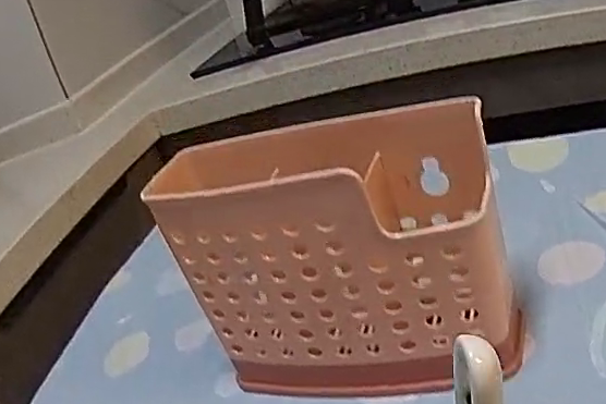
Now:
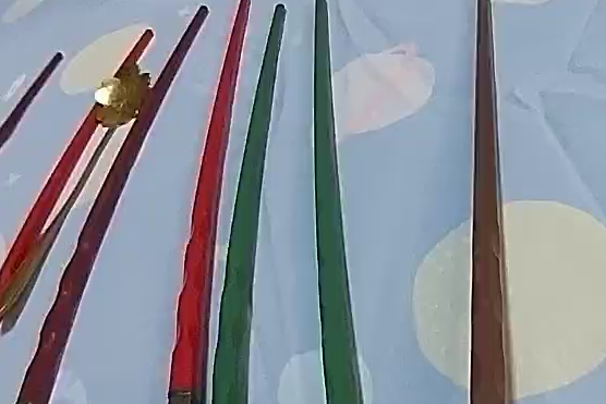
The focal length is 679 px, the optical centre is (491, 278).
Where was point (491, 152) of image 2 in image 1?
out of view
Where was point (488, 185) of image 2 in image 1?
out of view
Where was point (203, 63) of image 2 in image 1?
out of view
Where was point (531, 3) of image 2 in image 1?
out of view
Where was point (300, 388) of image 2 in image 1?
out of view
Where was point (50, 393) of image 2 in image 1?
out of view
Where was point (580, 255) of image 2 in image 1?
out of view
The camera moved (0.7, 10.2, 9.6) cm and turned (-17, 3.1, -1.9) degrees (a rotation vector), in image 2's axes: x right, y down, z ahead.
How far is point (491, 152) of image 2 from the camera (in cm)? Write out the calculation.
Match in image 1: out of view, so can't triangulate
Estimated depth ~ 18.4 cm
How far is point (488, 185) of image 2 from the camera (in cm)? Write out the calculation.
Match in image 1: out of view, so can't triangulate
Estimated depth ~ 17.6 cm
